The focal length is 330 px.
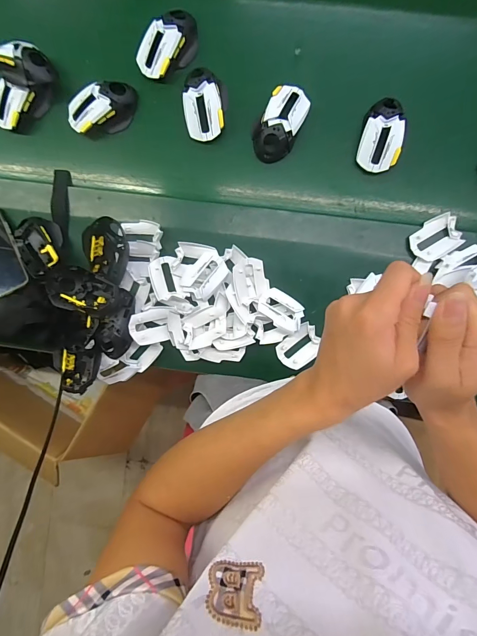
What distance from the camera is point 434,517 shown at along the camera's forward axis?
268mm

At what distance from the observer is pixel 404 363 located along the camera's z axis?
0.764 feet

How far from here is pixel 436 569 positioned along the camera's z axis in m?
0.230

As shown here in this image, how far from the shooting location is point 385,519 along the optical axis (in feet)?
0.857

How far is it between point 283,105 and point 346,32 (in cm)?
16.0

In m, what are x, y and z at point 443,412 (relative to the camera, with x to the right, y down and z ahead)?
(0.165, 0.076, 0.266)

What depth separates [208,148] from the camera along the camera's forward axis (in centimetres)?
56.1

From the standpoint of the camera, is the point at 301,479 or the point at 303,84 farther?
the point at 303,84

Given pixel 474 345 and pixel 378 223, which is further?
pixel 378 223

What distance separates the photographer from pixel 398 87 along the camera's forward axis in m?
0.541

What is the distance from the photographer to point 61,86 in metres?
0.562

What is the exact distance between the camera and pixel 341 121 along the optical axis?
54.5 cm

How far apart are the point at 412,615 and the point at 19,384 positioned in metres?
0.981

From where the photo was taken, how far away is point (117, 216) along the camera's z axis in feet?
1.875

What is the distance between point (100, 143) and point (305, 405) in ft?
1.851

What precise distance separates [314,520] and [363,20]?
0.700 meters

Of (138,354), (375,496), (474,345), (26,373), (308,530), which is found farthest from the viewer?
(26,373)

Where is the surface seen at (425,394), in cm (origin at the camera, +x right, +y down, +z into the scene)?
(14.4, 5.9, 25.5)

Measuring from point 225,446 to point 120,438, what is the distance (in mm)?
560

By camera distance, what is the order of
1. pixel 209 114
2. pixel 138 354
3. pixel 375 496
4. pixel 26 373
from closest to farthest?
1. pixel 375 496
2. pixel 209 114
3. pixel 138 354
4. pixel 26 373

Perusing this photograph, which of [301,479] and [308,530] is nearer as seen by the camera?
[308,530]

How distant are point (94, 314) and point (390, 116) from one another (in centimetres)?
56.4

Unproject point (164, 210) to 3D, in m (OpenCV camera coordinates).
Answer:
(-0.128, -0.187, 0.571)
